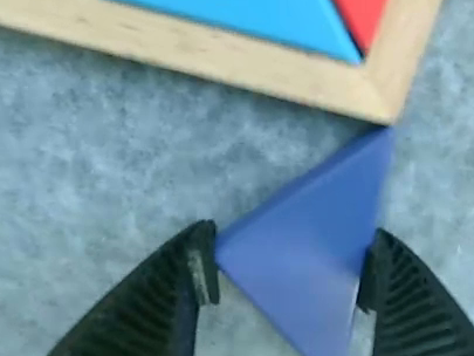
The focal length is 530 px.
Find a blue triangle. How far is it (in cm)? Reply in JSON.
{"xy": [293, 254], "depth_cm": 10.9}
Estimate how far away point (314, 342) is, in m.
0.12
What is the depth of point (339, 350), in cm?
11.8
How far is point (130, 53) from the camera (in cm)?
9.6
